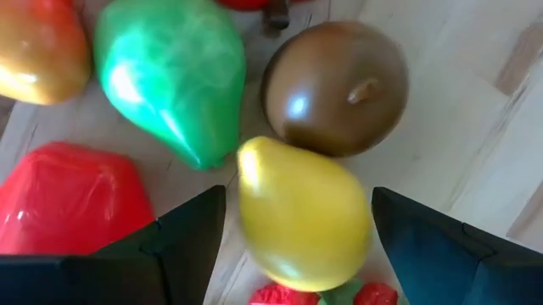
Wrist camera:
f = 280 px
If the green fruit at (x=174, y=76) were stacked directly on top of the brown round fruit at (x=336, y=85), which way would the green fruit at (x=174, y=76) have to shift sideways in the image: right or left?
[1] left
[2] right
[2] right
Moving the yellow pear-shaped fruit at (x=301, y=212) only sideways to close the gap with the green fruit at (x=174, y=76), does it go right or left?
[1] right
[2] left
[2] left
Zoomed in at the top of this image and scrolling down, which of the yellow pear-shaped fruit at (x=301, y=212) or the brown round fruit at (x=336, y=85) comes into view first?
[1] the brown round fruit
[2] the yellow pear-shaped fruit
[1] the brown round fruit
